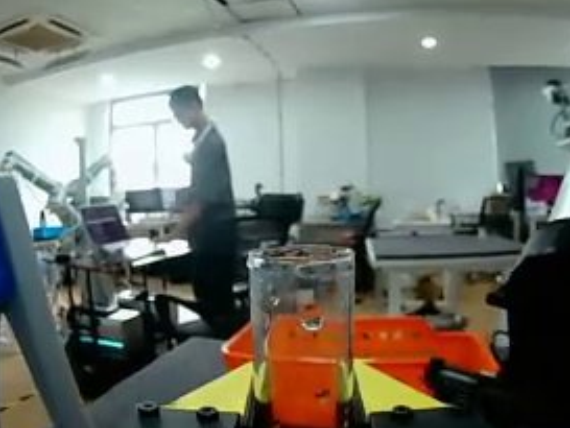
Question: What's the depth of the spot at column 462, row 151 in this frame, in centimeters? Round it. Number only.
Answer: 496

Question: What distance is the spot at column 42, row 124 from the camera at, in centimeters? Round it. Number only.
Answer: 507

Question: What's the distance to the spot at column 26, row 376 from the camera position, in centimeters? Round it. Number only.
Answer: 216

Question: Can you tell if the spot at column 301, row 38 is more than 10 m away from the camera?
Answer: No.

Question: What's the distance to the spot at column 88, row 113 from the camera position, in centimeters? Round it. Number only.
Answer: 582

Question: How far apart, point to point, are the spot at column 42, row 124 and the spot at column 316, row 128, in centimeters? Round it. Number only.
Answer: 354

